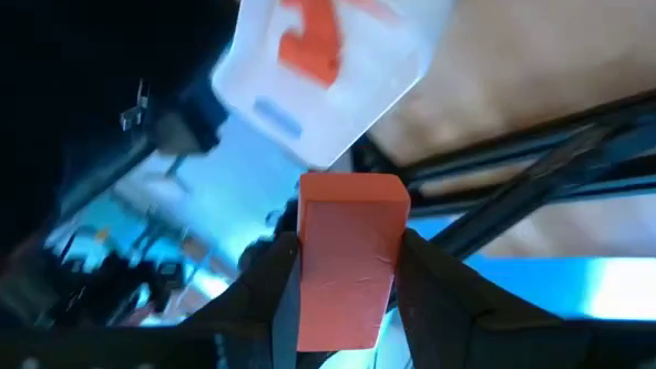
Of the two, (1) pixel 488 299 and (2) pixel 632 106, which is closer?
(1) pixel 488 299

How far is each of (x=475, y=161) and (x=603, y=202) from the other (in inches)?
4.06

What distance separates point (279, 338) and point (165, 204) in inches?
124.96

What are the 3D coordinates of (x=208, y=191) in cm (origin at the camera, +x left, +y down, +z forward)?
(82.4, 4.6, 247.5)

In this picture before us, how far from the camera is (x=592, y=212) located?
0.315 metres

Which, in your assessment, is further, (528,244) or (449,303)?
(528,244)

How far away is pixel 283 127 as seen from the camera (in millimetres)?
359

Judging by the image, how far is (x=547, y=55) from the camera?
0.248m

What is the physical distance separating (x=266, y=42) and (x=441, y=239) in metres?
0.242

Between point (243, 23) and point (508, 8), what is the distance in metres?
0.201

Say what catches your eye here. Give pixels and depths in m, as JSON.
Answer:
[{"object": "red block", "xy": [350, 250], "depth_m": 0.100}]

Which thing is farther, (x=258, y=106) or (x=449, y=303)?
(x=258, y=106)

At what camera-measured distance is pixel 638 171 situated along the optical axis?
24.9 centimetres

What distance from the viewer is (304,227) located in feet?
0.315

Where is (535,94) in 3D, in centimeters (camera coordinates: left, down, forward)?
(-15.3, -6.6, 27.2)

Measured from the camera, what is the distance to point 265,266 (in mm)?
80

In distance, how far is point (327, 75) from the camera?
33.9 centimetres

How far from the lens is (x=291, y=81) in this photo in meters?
0.359
